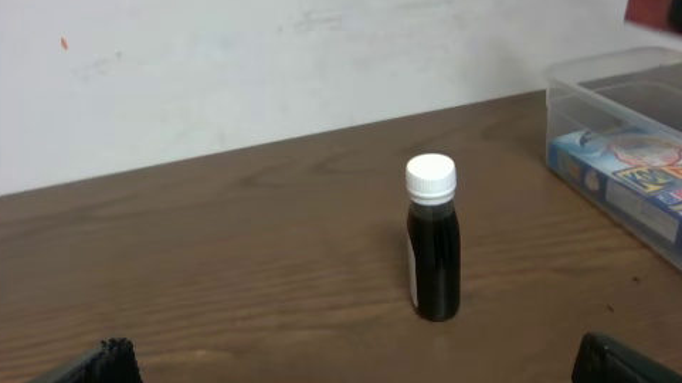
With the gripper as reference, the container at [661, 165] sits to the right.
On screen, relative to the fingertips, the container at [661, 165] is higher.
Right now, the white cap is 19.5 centimeters from the gripper tips.
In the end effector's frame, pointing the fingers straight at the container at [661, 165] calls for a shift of 22.1 centimeters right and 4.9 centimeters down.
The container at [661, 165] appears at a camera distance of 31.9 centimeters.
